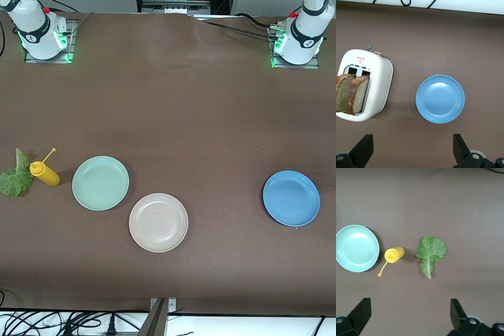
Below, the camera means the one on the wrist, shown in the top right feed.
3D distance between the spot at column 397, row 49 and the blue plate at column 440, row 99 = 27 centimetres.
the blue plate at column 440, row 99 z distance from camera = 56 centimetres.
the white toaster at column 380, row 78 depth estimate = 43 centimetres.
estimated 3D distance, the white toaster at column 380, row 78 to the spot at column 435, row 130 = 32 centimetres.
distance the spot at column 375, row 143 to the spot at column 440, row 60 = 44 centimetres.
the spot at column 375, row 143 camera depth = 57 centimetres.
lens-to-spot at column 356, row 101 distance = 36 centimetres.
viewer distance to the spot at column 349, row 125 = 57 centimetres.
